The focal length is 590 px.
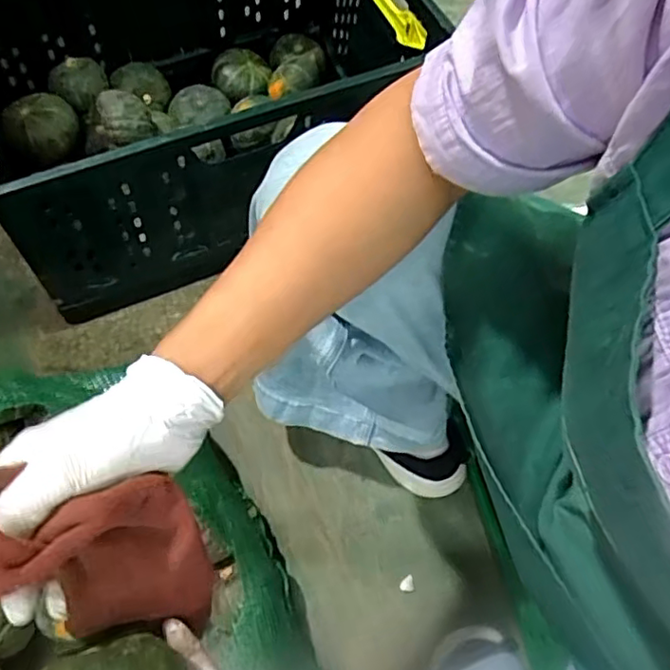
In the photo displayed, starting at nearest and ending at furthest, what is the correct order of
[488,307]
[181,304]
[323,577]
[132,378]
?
[132,378], [488,307], [323,577], [181,304]

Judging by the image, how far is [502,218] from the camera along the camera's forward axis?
43.0 centimetres

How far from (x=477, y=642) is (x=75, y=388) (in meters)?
0.555

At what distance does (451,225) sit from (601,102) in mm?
168

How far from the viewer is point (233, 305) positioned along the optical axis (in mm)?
329

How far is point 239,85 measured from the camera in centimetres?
100.0

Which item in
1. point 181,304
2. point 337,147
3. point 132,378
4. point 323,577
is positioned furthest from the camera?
point 181,304

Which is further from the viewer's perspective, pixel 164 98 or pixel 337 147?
pixel 164 98

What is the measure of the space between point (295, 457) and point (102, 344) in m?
0.328

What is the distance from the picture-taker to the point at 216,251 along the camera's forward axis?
0.868 meters

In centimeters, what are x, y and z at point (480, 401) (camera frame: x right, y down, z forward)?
(10.9, 5.0, 45.6)

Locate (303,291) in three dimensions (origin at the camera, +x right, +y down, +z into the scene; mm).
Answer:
(-20, -26, 351)

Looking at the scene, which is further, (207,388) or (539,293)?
(539,293)

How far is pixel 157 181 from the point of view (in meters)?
0.693

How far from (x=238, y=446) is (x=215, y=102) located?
1.840ft

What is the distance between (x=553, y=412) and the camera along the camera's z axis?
1.501 ft

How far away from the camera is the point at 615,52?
23.7 cm

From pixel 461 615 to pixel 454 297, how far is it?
18.69 inches

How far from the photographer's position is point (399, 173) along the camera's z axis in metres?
0.350

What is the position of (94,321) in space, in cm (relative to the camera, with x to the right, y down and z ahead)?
(-36.1, -2.1, 86.6)

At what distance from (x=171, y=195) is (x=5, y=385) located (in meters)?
0.297

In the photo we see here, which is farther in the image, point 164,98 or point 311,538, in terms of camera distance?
point 164,98

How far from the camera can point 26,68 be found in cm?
87.9
